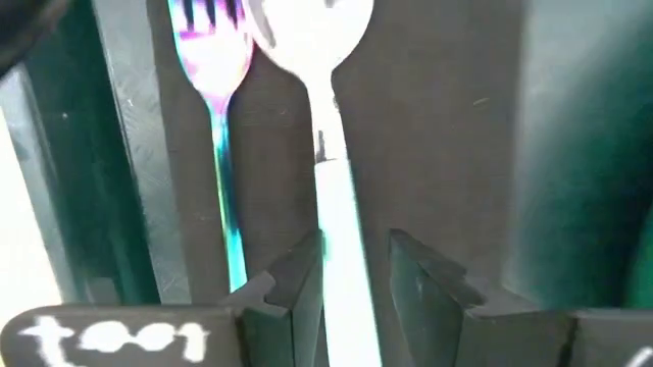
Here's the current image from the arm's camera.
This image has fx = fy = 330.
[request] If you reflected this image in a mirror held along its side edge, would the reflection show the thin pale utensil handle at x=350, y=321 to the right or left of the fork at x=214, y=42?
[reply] left
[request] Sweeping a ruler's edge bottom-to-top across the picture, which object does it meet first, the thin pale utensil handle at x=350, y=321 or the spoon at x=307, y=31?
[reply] the thin pale utensil handle
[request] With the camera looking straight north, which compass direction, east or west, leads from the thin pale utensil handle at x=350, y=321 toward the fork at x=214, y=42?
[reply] west
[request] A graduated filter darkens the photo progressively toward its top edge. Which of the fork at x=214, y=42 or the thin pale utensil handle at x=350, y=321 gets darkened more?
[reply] the fork
